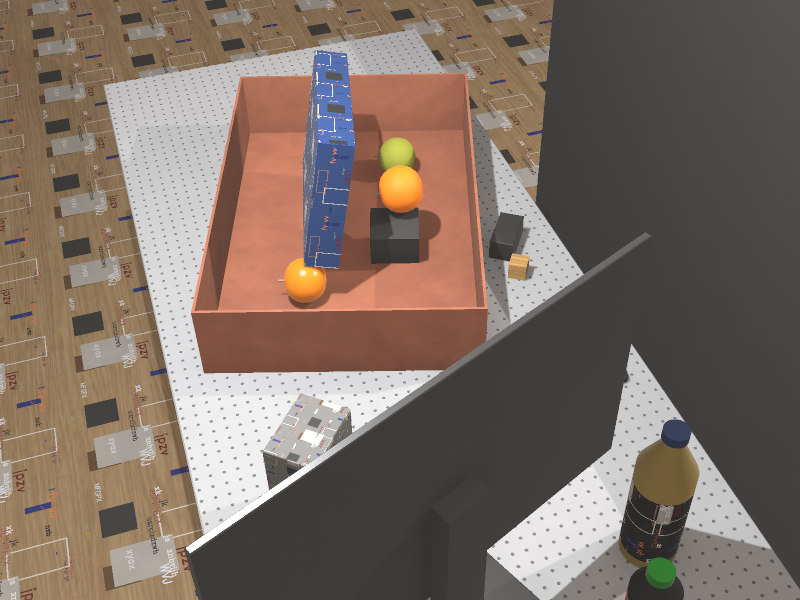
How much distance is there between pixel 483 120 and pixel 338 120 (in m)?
1.856

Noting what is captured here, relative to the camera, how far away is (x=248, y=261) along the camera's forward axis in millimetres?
1655

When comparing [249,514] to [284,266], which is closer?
[249,514]

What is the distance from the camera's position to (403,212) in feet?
5.307

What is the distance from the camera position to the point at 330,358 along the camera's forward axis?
146.4cm

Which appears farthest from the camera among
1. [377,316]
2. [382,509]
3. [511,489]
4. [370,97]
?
[370,97]

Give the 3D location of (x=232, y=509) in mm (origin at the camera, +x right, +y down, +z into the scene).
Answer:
(-212, 265, 1314)

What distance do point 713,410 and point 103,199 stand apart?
1852mm

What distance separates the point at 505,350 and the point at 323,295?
0.710m

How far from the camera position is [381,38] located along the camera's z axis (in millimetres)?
2164

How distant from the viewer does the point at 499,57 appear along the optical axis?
139.80 inches

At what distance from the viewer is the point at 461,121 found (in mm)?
1898

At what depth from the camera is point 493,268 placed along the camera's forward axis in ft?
5.369

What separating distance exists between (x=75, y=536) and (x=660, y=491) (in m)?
1.449

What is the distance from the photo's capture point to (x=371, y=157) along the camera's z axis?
185.3 centimetres

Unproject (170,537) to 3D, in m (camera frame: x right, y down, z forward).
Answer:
(-0.479, 0.496, 2.174)

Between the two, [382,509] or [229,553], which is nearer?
[229,553]
